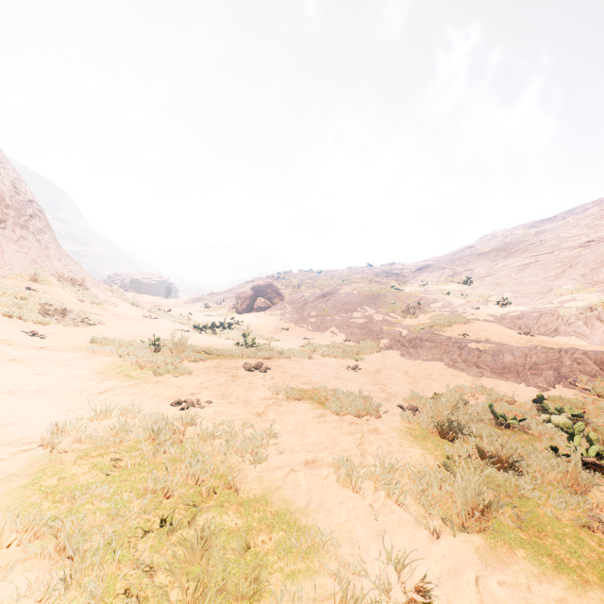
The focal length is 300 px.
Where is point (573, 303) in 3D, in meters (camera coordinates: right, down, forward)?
(10.56, 0.06, 11.76)

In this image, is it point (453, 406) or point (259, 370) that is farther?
point (259, 370)

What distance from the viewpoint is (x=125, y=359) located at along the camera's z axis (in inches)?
209

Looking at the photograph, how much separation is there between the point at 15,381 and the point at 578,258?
21995 millimetres

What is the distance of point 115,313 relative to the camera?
1079 cm

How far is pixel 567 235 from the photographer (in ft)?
76.1

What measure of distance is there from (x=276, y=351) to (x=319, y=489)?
281 inches

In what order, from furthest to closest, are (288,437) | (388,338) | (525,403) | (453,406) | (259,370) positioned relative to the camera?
(388,338) → (525,403) → (259,370) → (453,406) → (288,437)

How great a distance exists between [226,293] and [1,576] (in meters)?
29.5

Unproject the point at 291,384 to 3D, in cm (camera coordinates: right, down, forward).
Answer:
(-21, 156, 572)

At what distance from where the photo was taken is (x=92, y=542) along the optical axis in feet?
4.78

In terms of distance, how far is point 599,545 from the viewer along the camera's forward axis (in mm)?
2275

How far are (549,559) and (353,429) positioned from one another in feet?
6.85

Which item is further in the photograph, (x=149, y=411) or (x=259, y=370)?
(x=259, y=370)

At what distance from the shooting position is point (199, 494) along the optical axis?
6.79ft

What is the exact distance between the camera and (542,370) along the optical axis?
839 cm

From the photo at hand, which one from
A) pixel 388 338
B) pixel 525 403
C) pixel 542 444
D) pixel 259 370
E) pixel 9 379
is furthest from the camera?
pixel 388 338

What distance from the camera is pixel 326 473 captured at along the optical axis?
2631 millimetres

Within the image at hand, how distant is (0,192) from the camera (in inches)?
469

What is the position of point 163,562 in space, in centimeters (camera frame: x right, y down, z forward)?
(-70, 132, 153)

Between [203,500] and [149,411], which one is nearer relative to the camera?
[203,500]

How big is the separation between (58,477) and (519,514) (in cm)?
346

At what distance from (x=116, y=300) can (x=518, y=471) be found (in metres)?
14.5
